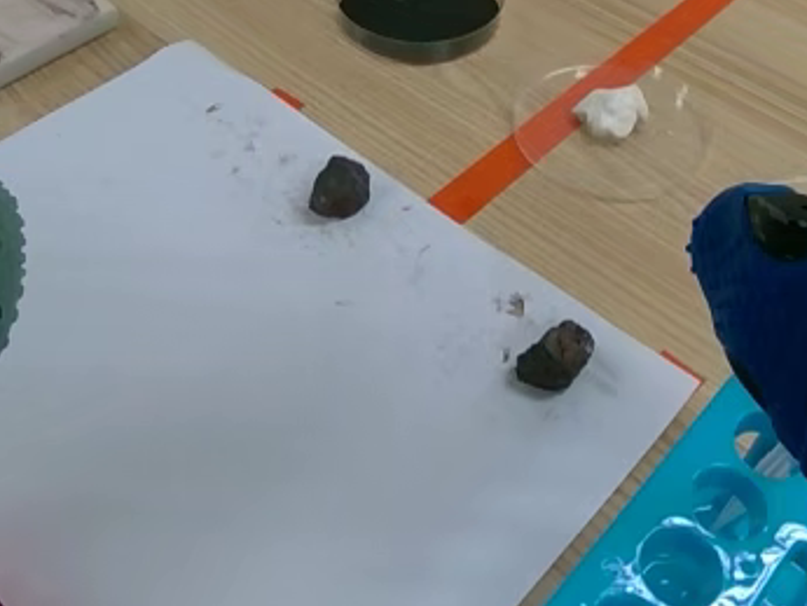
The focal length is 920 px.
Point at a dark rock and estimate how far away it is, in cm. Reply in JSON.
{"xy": [553, 361], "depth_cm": 32.2}
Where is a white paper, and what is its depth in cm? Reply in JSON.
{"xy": [251, 476], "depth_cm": 30.6}
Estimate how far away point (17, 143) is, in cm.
40.8
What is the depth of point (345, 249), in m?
0.375
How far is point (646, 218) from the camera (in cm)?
39.5
